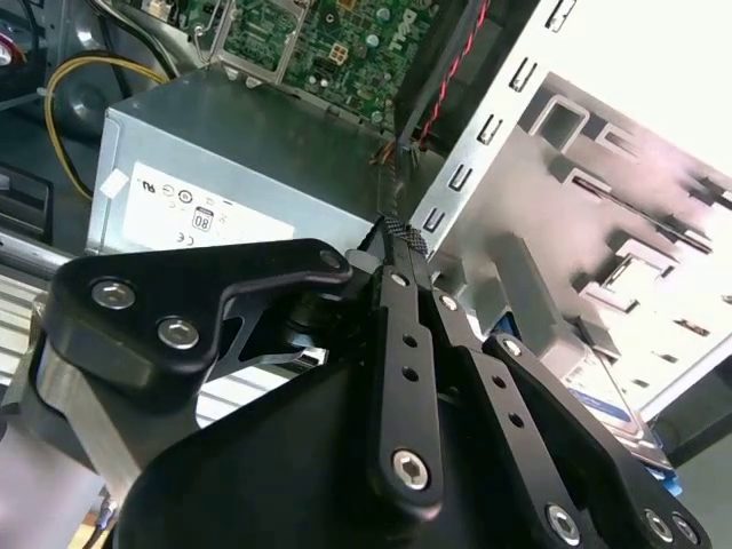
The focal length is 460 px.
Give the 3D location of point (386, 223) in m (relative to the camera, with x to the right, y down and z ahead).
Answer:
(0.008, -0.017, 0.165)

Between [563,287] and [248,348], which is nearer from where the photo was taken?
[248,348]

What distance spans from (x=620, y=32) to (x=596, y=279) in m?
0.20

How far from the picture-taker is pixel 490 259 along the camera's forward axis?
0.40 meters

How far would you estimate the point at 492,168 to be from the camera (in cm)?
35.5

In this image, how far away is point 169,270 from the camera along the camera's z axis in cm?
8.7

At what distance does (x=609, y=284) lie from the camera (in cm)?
39.0

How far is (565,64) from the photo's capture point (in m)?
0.32

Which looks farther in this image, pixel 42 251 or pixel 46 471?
pixel 46 471

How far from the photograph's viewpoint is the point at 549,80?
319 millimetres

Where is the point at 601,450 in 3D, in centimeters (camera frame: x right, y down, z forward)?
(4.9, 3.7, 9.3)

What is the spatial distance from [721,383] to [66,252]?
1972 millimetres

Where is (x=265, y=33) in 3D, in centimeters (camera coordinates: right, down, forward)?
(-6.5, -15.8, 29.9)

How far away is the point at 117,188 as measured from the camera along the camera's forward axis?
0.21 metres

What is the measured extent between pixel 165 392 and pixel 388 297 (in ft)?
0.19

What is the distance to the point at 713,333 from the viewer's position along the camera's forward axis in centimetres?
43.9

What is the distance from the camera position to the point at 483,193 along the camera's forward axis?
367 mm

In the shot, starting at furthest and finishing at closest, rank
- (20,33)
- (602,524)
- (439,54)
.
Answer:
(20,33), (439,54), (602,524)

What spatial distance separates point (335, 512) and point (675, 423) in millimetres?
2065

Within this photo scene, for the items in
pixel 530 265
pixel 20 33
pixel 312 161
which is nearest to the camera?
pixel 312 161

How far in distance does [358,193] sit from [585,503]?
0.575ft

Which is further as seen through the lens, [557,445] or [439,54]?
[439,54]

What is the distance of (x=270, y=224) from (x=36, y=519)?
0.33 meters
